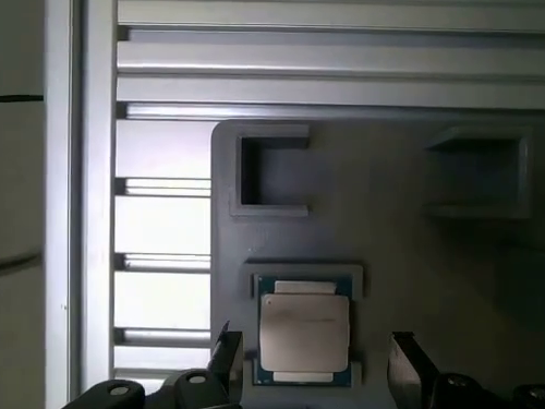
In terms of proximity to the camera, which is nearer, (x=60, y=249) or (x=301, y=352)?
(x=301, y=352)

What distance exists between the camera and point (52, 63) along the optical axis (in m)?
0.23

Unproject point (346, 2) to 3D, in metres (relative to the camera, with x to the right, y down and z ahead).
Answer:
(0.038, -0.104, 0.222)

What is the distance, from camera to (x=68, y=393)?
0.747ft

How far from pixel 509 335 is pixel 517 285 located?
3.8 centimetres

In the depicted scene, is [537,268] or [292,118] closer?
[537,268]

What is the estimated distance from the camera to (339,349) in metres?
0.20

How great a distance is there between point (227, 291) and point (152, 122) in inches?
3.76

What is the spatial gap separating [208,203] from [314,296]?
72 mm

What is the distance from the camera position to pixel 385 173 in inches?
8.48

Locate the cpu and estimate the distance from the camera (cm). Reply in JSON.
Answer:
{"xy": [304, 332], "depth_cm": 20.3}

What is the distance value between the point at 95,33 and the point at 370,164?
0.515 feet

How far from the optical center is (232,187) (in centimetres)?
18.3

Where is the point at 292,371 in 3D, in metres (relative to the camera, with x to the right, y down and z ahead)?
(0.010, 0.080, 0.204)

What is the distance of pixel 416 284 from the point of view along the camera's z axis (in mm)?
215

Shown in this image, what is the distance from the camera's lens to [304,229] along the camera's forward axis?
217 mm

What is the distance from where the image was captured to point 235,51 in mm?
224

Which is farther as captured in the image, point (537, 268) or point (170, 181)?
point (170, 181)
